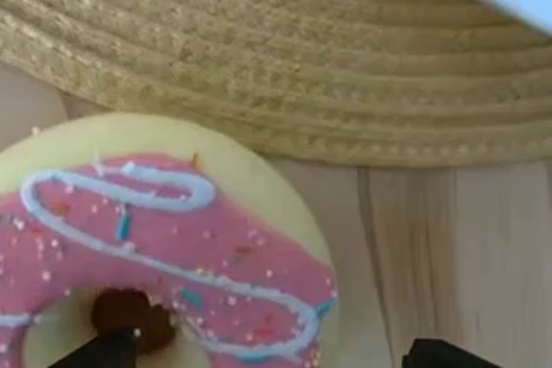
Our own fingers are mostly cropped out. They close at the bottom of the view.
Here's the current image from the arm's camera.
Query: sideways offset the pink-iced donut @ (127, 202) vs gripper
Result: 2.6 cm left, roughly.
